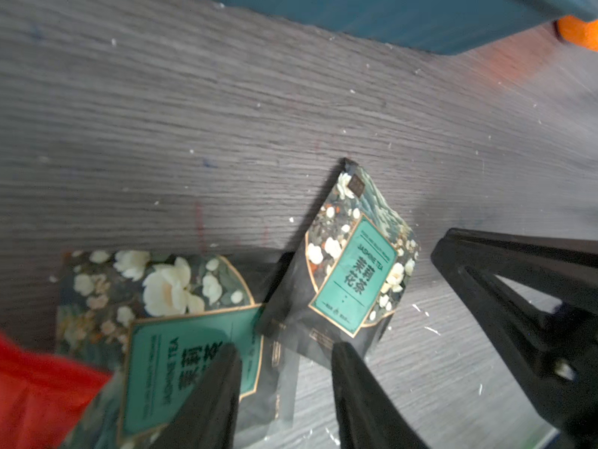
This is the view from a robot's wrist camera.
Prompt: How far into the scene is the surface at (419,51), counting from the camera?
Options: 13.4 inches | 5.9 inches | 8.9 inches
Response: 5.9 inches

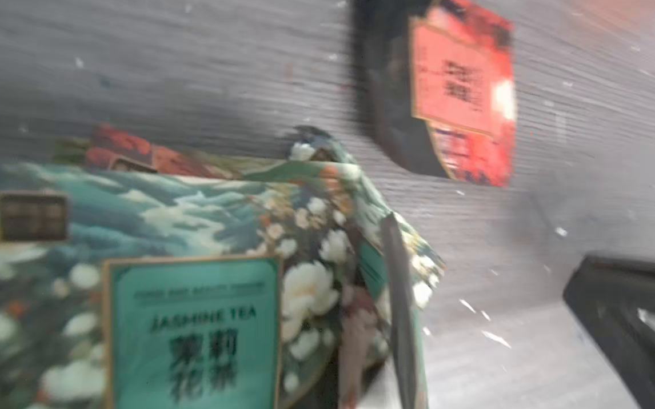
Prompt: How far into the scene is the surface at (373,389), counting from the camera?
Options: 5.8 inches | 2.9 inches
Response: 5.8 inches

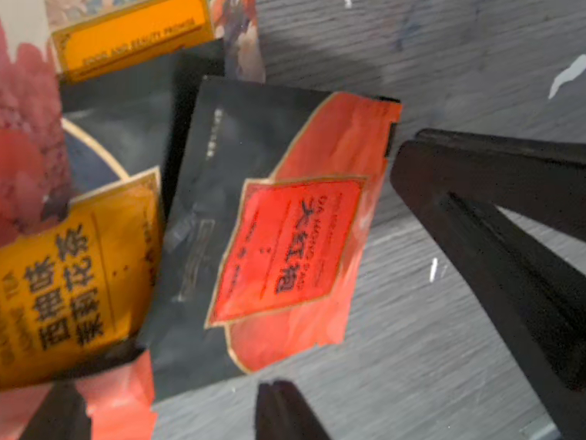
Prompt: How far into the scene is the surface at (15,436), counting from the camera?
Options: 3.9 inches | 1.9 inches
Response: 3.9 inches

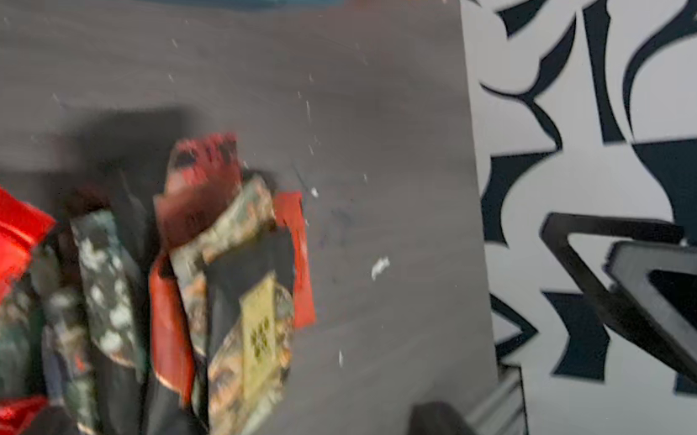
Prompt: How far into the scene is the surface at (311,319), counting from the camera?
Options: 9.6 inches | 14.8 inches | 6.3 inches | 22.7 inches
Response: 14.8 inches

